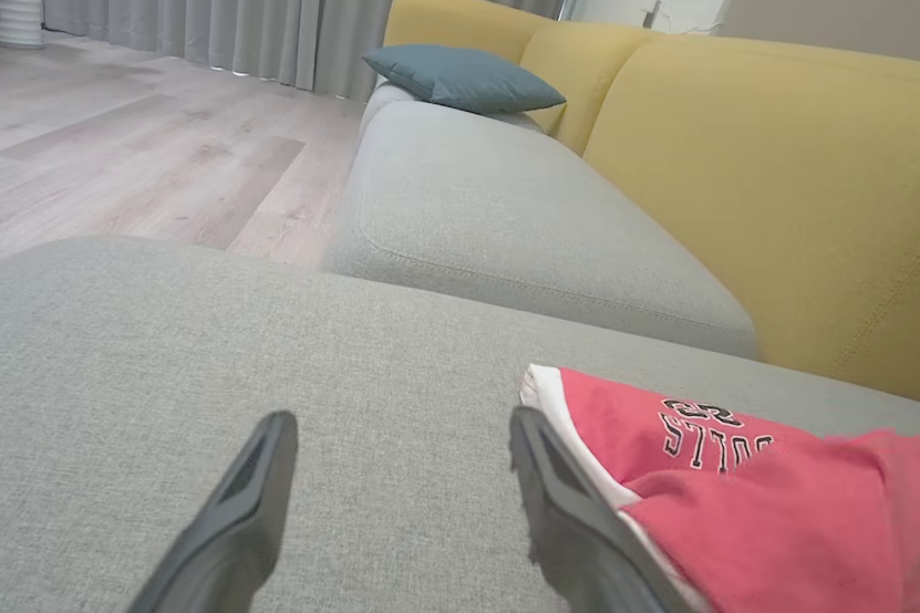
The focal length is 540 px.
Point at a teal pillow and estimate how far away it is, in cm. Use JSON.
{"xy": [466, 80], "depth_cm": 154.2}
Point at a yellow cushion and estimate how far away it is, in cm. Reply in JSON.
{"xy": [874, 185], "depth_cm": 61.2}
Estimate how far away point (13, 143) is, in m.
1.544
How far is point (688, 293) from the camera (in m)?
0.684
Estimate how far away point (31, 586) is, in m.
0.185
